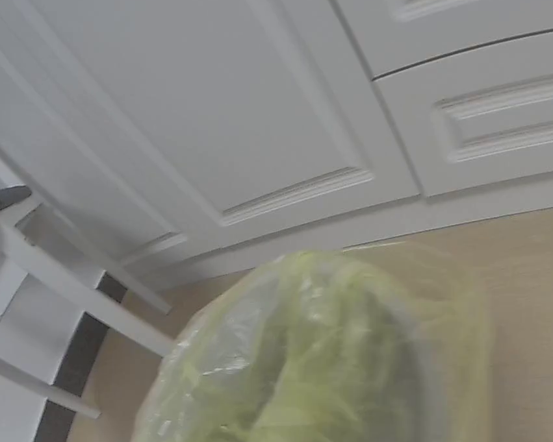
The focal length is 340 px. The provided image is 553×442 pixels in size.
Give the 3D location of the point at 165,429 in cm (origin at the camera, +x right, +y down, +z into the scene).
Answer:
(-9.1, 14.6, 22.3)

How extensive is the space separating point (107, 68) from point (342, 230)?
42.4 centimetres

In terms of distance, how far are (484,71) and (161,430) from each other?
17.35 inches

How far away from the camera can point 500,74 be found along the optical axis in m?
0.30

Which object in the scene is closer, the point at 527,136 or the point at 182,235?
the point at 527,136

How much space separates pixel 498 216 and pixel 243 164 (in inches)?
15.19

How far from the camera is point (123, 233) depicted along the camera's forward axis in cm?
74.2

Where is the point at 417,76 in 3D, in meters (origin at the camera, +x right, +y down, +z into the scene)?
(0.141, -0.162, 0.337)

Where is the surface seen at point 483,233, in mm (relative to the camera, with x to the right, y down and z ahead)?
(299, 9, 434)

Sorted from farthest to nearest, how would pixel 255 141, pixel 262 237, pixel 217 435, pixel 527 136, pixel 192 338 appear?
pixel 262 237, pixel 255 141, pixel 527 136, pixel 192 338, pixel 217 435

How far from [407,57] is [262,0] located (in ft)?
0.53

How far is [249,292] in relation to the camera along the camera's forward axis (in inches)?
10.02

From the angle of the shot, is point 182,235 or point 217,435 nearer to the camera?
point 217,435

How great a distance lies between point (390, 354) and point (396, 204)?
365 millimetres

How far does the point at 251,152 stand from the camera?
492mm

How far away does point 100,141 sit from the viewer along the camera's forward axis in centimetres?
55.5

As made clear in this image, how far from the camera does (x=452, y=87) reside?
33.0 centimetres

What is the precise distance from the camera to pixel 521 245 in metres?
0.38

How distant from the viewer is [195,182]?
1.864ft

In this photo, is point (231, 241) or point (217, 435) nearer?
point (217, 435)

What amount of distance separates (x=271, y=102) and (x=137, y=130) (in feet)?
0.72

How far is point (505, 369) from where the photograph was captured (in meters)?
0.28

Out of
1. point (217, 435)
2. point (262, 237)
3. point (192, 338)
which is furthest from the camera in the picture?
point (262, 237)
